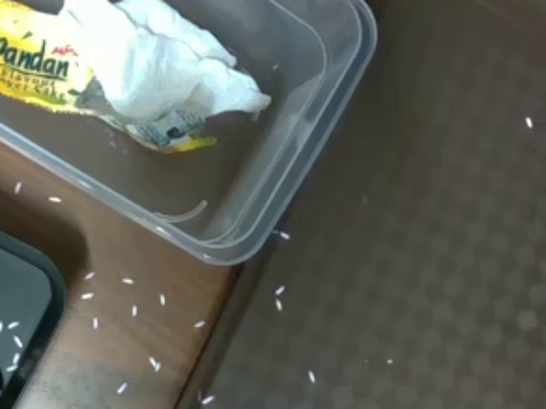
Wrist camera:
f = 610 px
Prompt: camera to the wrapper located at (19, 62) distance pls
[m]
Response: 0.301

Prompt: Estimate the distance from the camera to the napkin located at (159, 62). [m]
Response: 0.316

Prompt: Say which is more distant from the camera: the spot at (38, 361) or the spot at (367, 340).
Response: spot at (367, 340)

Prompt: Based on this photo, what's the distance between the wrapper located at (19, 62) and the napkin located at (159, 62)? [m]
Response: 0.072

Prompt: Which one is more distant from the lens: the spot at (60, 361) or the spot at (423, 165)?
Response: spot at (423, 165)

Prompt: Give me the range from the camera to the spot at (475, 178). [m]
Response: 0.391

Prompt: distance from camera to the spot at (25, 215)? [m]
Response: 0.315

